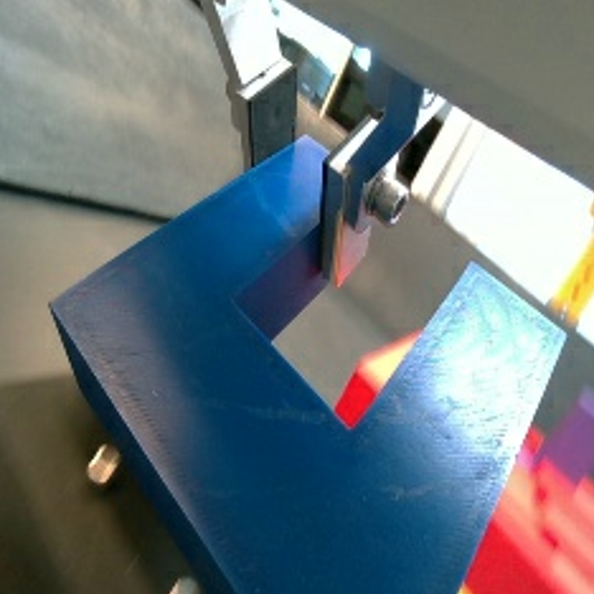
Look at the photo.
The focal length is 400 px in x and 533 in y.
Q: need distance the point at (24, 305) to the point at (382, 371)
Answer in inches. Round it.
A: 9 in
Q: please estimate depth for the point at (24, 305)
Answer in inches. Round it.
A: 8 in
Q: Which is farther from the spot the photo was taken from, the point at (382, 371) or the point at (209, 163)?
A: The point at (209, 163)
Q: Estimate the camera's range to the point at (222, 115). Answer in inches. Round it.
A: 19 in
Q: How far are the point at (209, 163) and the point at (569, 310) from each other, in inches? Round it.
A: 19 in
Q: What's the distance from my viewpoint to the point at (222, 453), in inches? Round it.
A: 3 in
Q: Who's closer to the camera, the point at (544, 554) or the point at (569, 310)?
A: The point at (544, 554)
